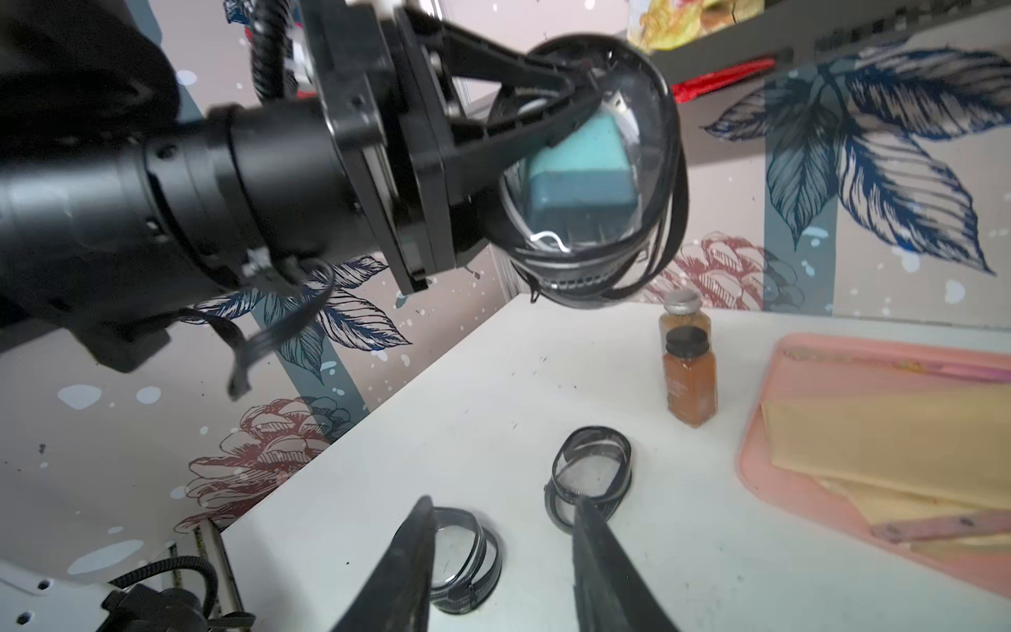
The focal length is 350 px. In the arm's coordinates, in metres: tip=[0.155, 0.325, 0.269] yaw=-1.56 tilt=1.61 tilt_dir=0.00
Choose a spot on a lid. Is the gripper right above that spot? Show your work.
Lid: at (686, 338)
Spot straight below the gripper: below the picture
Gap right in the picture: about 0.165 m
Gap up in the picture: about 0.284 m
Picture right, in the arm's axes = (cos(yaw), sin(yaw)) = (cos(-1.56), sin(-1.56)) = (0.011, -1.000)
Picture up, in the arm's axes = (-sin(yaw), cos(yaw)) = (1.000, 0.011)
Move = gap right * picture right + gap up * picture up = 0.165 * (0.011, -1.000) + 0.284 * (1.000, 0.011) = (0.286, -0.162) m
Goal = tip + move = (0.155, 0.325) + (0.286, -0.162) = (0.441, 0.163) m
Distance to move = sqrt(0.286^2 + (-0.162)^2) = 0.329 m
Lined up (within 0.02 m)? 0.329 >= 0.02, so no
